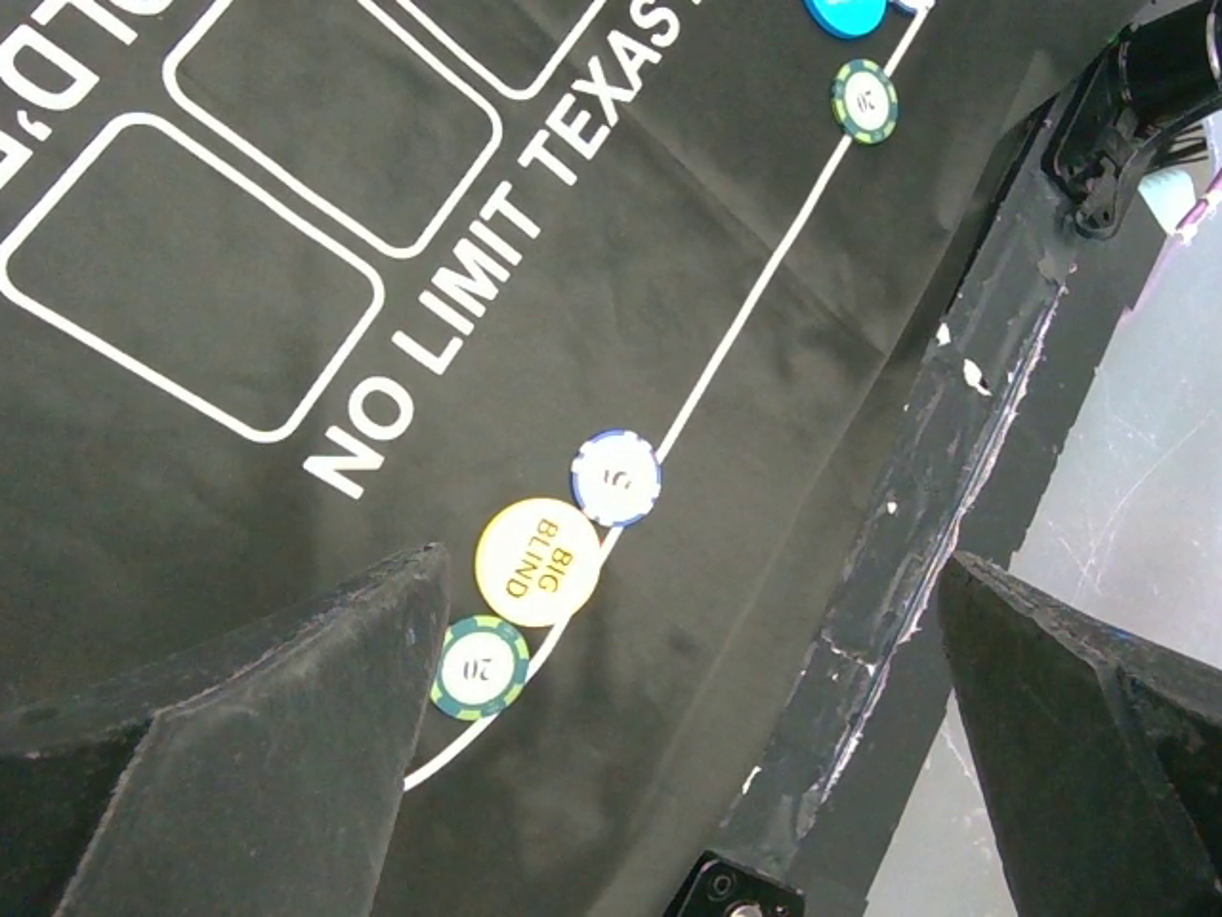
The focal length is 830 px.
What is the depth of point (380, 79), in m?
0.292
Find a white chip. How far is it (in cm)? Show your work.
Position in the image: (613, 467)
Opposite edges: (616, 430), (616, 526)
Span in the image = 526 - 430 = 96 px
Real span ≈ 4.0 cm
Distance = focal length × real span / span in the image = 830 × 4.0 / 96 = 34.6 cm
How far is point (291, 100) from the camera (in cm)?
27.8
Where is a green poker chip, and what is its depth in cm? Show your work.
Position in the image: (478, 682)
Opposite edges: (468, 721), (498, 617)
Span in the image = √((498 - 468)² + (721 - 617)²) = 108 px
Real span ≈ 4.1 cm
Distance = focal length × real span / span in the image = 830 × 4.1 / 108 = 31.5 cm
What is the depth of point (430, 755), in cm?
30.9
